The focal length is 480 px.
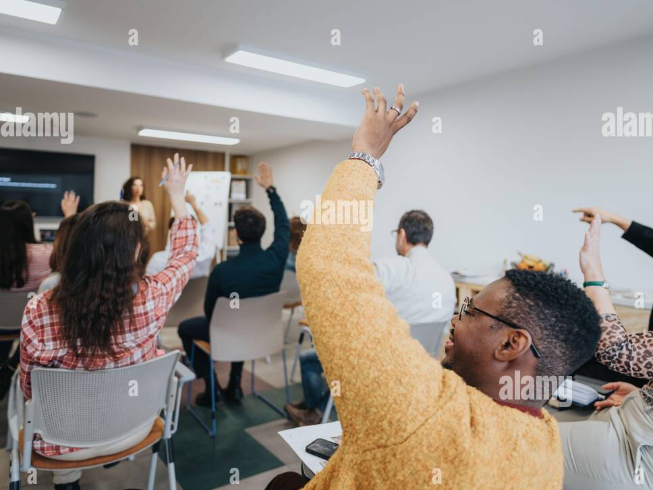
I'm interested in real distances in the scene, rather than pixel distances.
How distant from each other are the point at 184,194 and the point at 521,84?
3498mm

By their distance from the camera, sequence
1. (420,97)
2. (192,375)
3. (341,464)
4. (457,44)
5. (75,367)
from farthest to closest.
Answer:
(420,97)
(457,44)
(192,375)
(75,367)
(341,464)

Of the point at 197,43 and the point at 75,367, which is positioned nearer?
the point at 75,367

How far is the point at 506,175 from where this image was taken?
4596mm

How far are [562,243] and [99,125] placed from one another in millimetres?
5542

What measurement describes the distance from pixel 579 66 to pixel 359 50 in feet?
6.12

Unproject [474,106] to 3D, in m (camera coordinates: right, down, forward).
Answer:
(1.54, -1.44, 4.91)

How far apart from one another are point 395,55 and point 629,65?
182 cm

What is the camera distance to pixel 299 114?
17.5 ft

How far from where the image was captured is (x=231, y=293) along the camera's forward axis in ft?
10.4

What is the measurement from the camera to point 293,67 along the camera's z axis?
4.39 m

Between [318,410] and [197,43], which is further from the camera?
[197,43]

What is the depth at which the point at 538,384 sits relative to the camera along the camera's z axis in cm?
78

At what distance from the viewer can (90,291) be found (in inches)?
69.7

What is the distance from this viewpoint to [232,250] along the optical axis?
29.3 feet

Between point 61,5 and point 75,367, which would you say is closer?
point 75,367

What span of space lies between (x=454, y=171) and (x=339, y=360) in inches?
189

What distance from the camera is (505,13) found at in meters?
3.17

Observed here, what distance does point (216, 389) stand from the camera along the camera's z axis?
3.62m

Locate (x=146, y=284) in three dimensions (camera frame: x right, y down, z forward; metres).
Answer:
(-0.74, 0.16, 1.98)

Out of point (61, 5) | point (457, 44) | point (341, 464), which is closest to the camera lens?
point (341, 464)

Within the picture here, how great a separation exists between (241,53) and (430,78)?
1.93 metres

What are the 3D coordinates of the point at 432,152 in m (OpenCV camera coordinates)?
(1.22, -1.06, 5.44)
